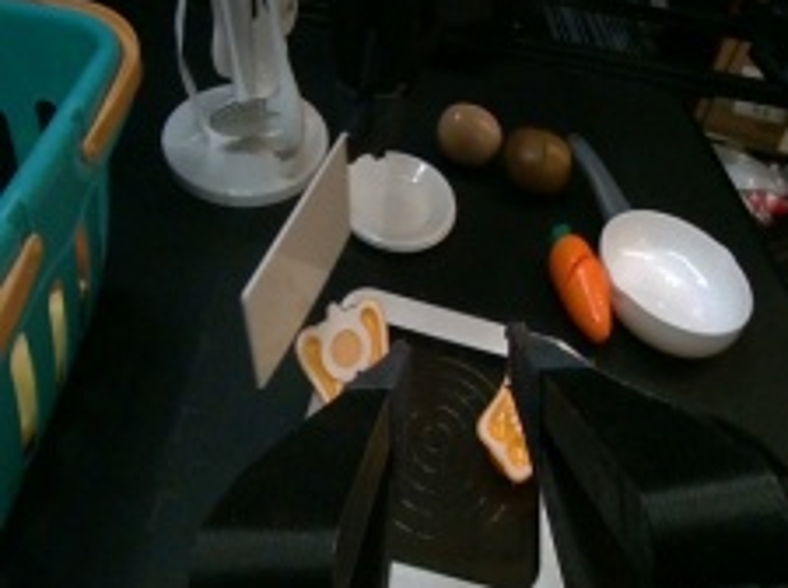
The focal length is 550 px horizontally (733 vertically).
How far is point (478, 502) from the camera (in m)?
0.319
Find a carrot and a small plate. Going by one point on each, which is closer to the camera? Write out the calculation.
Carrot: pixel (579, 278), depth ≈ 43.2 cm
Small plate: pixel (401, 201), depth ≈ 48.7 cm
Comparison: 43.2 < 48.7
Closer to the camera: carrot
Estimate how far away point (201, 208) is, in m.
0.447
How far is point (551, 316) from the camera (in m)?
0.442
